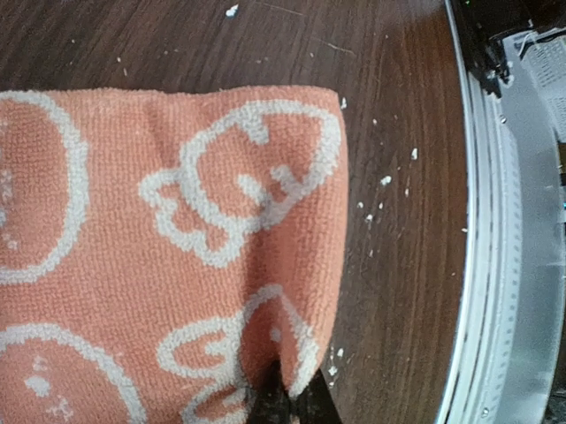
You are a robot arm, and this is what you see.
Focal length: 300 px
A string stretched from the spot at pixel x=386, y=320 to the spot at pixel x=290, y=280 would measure 8 cm.
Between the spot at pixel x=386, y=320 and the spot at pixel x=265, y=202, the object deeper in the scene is the spot at pixel x=386, y=320.
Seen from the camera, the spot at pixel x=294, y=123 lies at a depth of 8 cm.
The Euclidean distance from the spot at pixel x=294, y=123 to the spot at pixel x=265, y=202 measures 2 cm.
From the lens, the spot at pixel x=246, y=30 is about 10 cm away.
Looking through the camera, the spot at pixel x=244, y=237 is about 8 cm away.
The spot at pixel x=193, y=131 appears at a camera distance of 8 cm.
